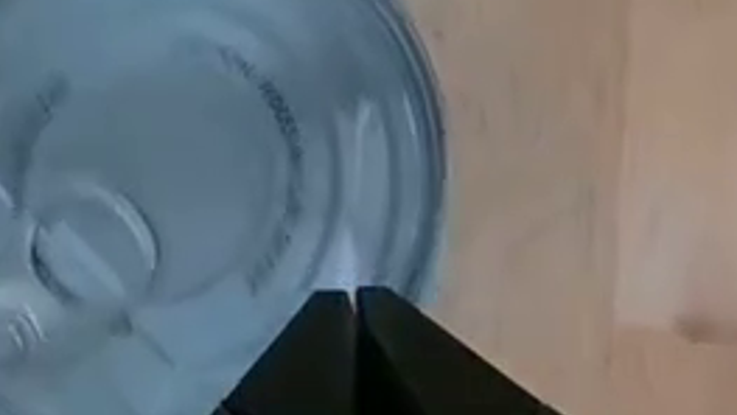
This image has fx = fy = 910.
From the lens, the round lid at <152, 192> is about 12.8 cm away.
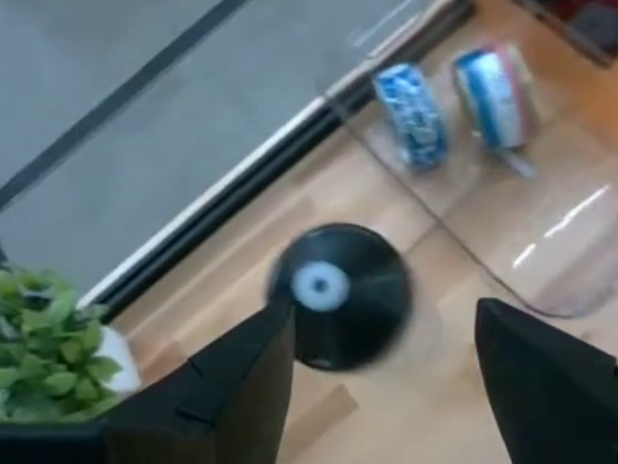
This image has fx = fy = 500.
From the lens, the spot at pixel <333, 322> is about 21.2 cm away.
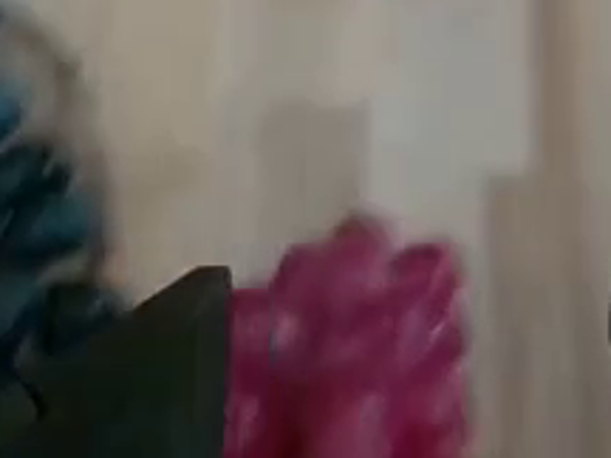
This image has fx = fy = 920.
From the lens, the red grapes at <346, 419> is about 16.6 cm away.
